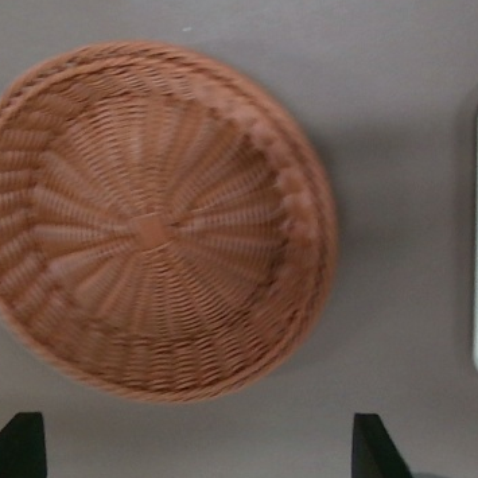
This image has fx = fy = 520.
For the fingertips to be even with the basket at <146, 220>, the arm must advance 28.7cm.
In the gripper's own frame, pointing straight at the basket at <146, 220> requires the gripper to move up.
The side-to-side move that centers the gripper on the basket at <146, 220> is 6.7cm to the left.
